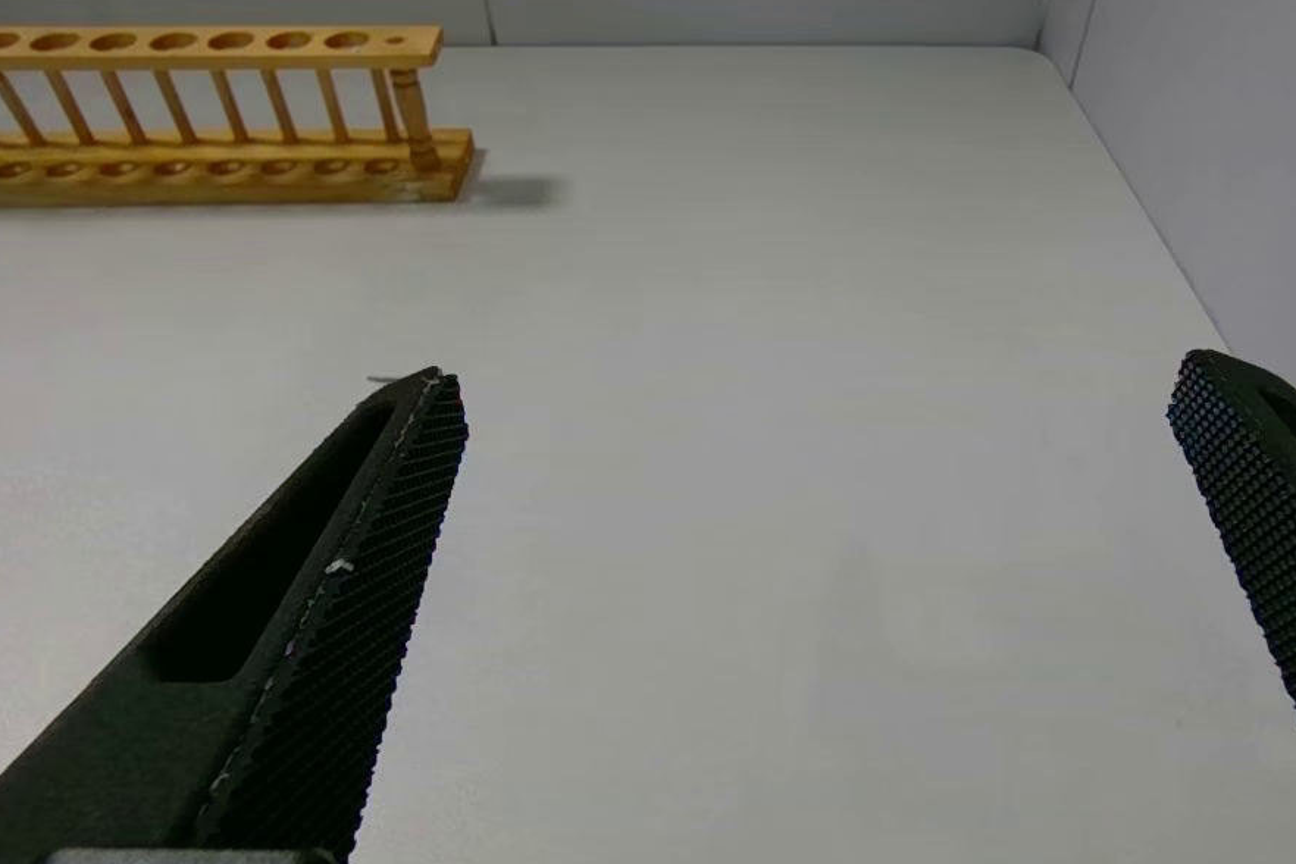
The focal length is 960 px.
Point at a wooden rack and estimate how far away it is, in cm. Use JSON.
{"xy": [146, 162], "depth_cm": 53.6}
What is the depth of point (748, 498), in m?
0.376
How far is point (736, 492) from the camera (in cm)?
37.9
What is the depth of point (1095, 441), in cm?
42.5
